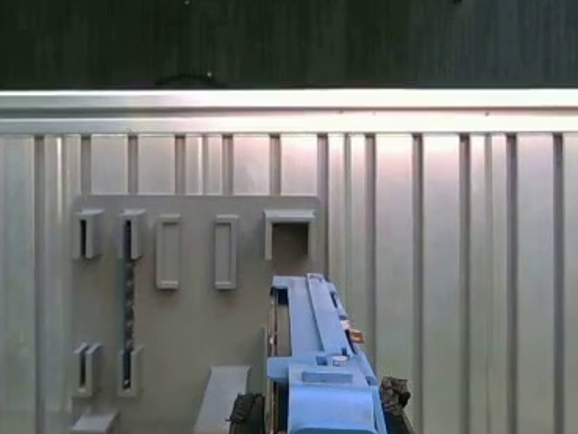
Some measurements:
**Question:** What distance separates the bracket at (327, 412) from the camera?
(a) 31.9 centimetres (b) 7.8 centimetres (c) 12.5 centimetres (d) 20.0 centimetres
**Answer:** (c) 12.5 centimetres

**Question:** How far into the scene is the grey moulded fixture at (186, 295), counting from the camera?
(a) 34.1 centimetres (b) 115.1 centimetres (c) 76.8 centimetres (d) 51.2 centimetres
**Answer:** (d) 51.2 centimetres

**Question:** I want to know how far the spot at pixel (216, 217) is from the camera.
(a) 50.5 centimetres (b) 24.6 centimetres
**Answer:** (a) 50.5 centimetres

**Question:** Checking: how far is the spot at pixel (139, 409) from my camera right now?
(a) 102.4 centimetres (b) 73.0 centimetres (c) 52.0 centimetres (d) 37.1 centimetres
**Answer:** (c) 52.0 centimetres

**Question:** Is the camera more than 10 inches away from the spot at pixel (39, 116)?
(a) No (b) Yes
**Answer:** (b) Yes

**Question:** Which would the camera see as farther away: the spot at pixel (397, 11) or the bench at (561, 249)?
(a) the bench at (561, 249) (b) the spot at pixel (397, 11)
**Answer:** (b) the spot at pixel (397, 11)

